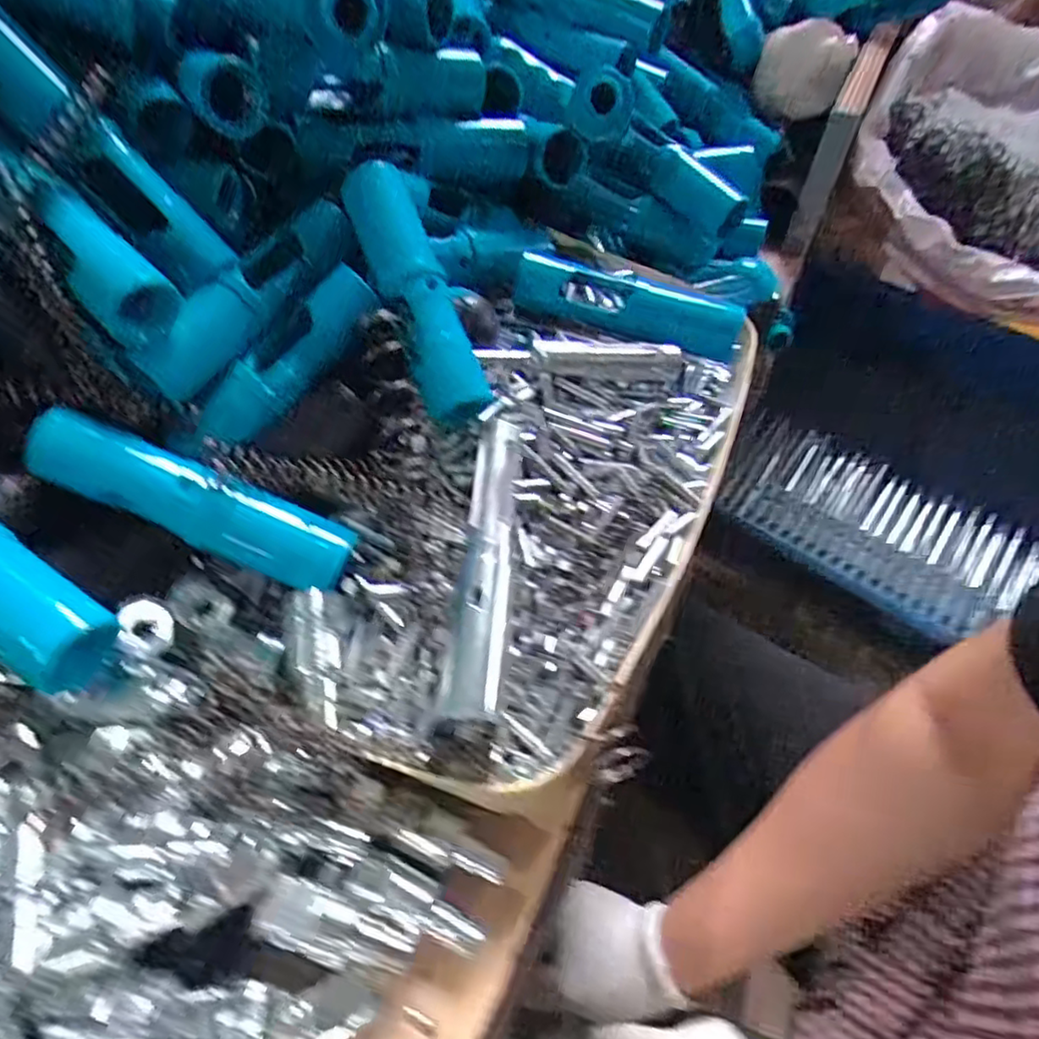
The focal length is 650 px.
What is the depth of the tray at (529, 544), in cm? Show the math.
Endpoints: (516, 341), (516, 811)
Real size ~ 23.1 cm
Apparent size = 811 - 341 = 470 px
Depth = focal length * real size / apparent size = 650 * 23.1 / 470 = 31.9 cm
